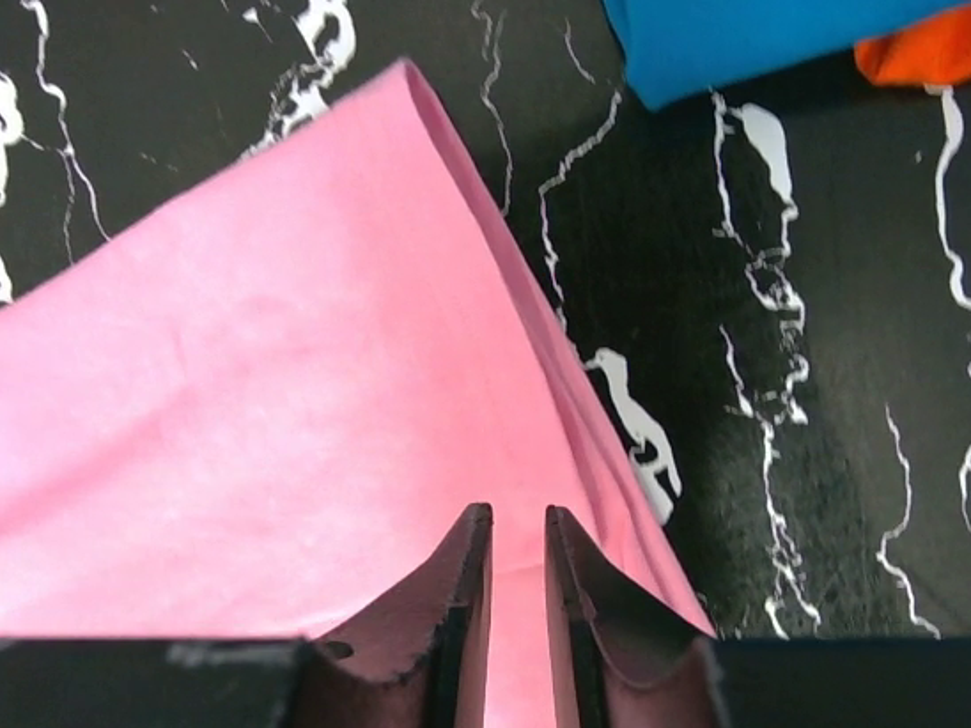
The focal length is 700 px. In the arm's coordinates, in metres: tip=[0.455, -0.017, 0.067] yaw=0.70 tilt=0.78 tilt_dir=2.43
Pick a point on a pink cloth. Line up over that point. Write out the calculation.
Pink cloth: pixel (224, 429)
Going straight down, the gripper lands at: (546, 482)
Error right in the image ≈ -0.100 m
Error up in the image ≈ 0.013 m
Image right, in the arm's axes = (cos(yaw), sin(yaw)) = (cos(0.70), sin(0.70)) = (0.765, 0.644)
Image up, in the arm's axes = (-sin(yaw), cos(yaw)) = (-0.644, 0.765)
Move = error right × image right + error up × image up = -0.100 × (0.765, 0.644) + 0.013 × (-0.644, 0.765) = (-0.085, -0.054) m
Goal = tip + move = (0.455, -0.017) + (-0.085, -0.054) = (0.370, -0.071) m
Distance to move = √((-0.085)² + (-0.054)²) = 0.101 m
Lined up before moving (within 0.02 m)? 0.101 ≥ 0.02, so no
